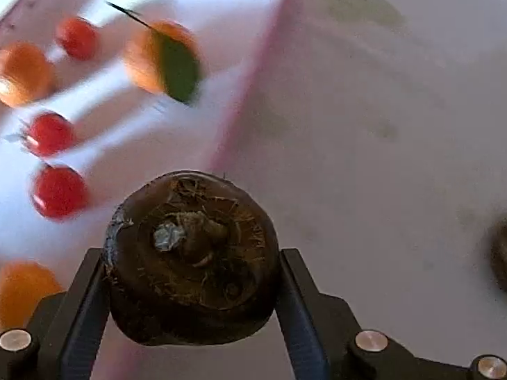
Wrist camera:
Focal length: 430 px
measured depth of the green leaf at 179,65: 21.9 cm
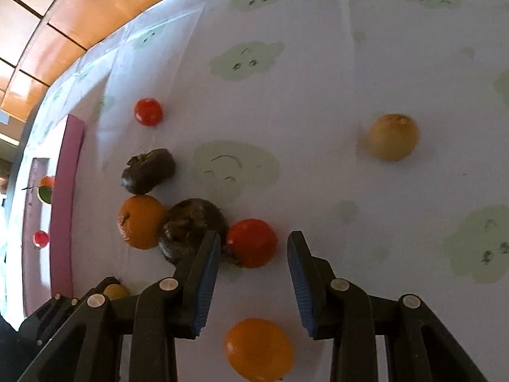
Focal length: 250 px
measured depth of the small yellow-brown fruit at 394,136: 10.9 cm
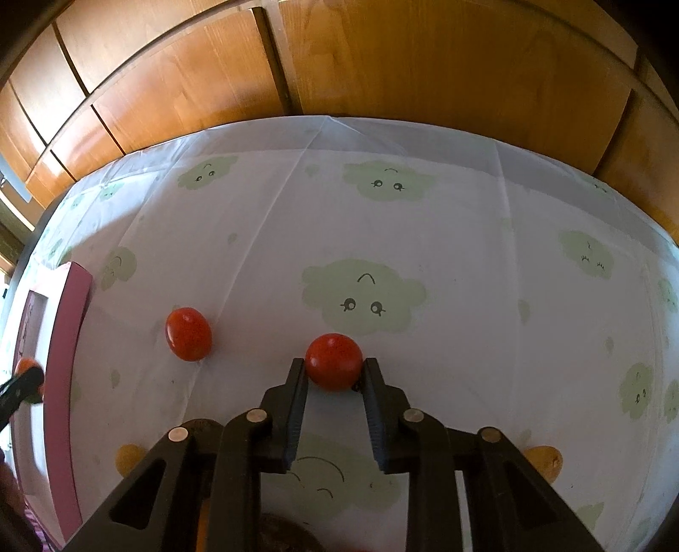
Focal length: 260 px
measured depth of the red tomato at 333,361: 10.6 cm
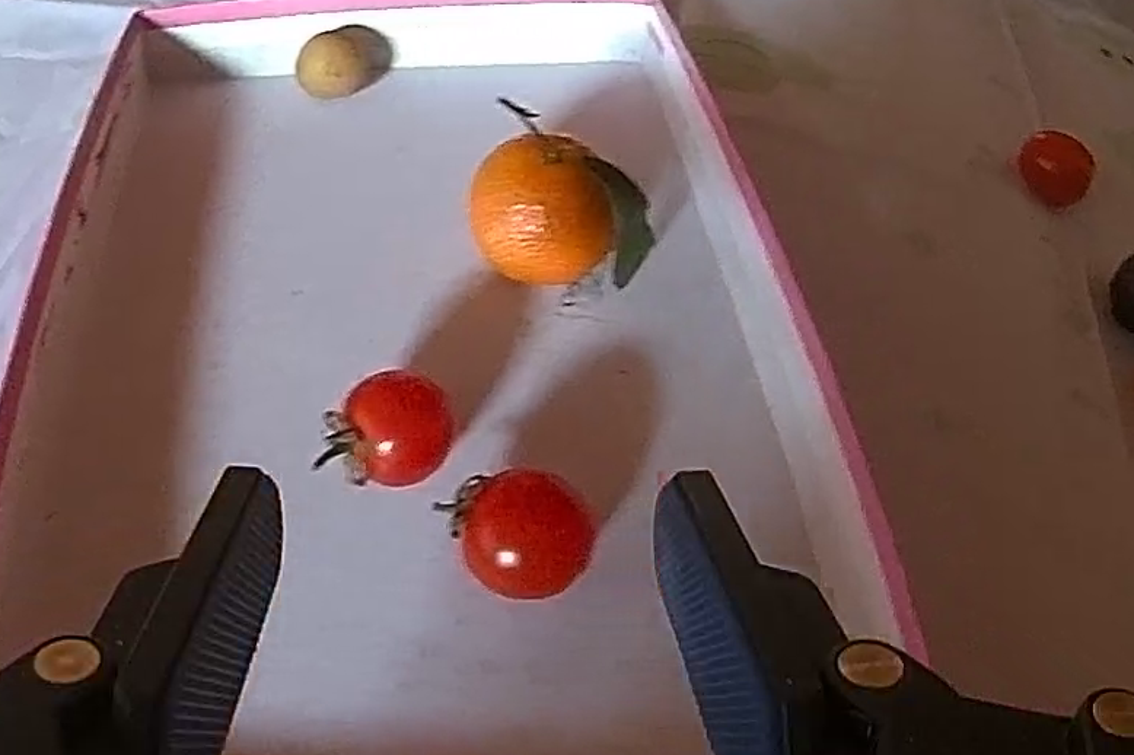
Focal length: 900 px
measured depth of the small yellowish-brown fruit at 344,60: 28.8 cm
